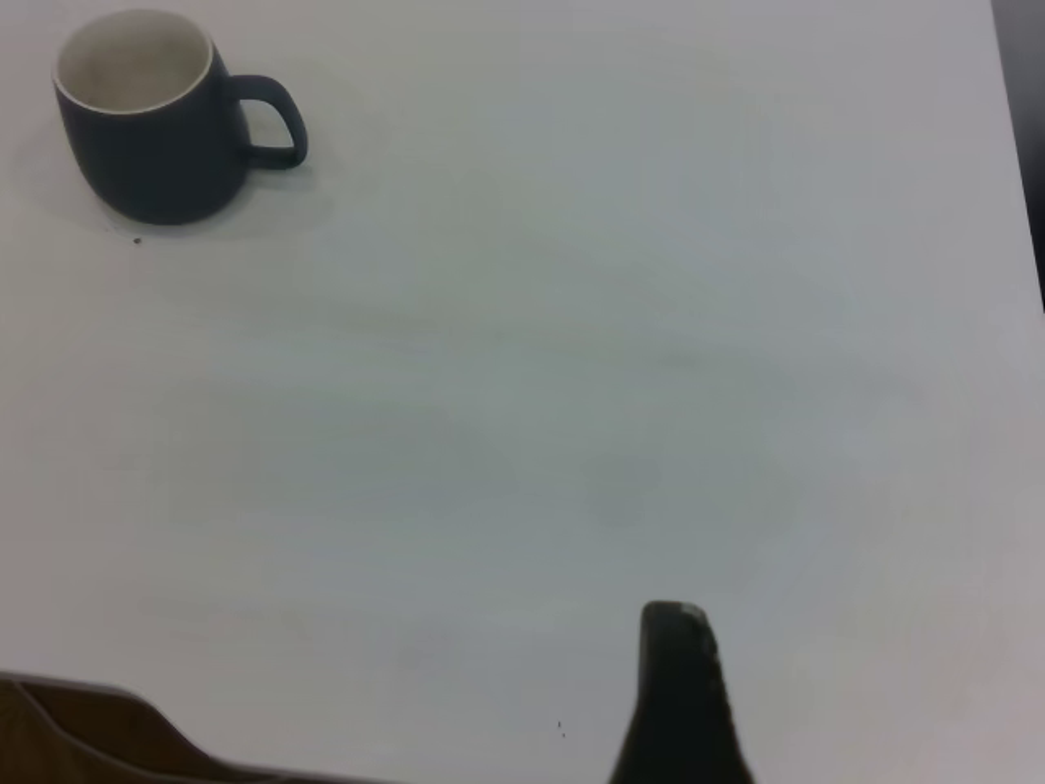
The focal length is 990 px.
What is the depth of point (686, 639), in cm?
11.2
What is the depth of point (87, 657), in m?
0.46
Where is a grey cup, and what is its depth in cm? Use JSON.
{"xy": [155, 118], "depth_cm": 50.0}
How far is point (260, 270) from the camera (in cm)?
56.4
